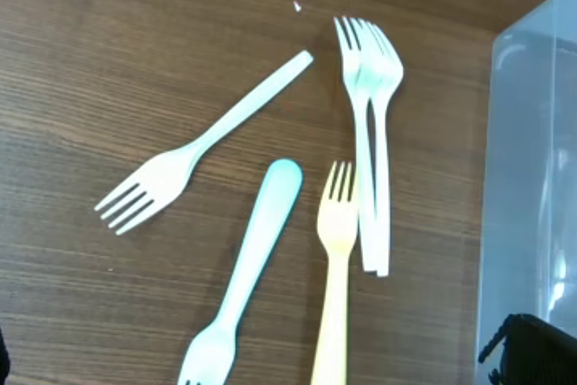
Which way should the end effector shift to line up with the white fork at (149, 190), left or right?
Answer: left
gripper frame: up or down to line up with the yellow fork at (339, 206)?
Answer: Down
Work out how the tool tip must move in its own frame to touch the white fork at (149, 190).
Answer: Left: 6.0 cm / down: 7.8 cm / forward: 18.8 cm
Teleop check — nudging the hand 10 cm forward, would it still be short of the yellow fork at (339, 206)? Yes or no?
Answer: Yes
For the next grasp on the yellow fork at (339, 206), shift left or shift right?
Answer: right
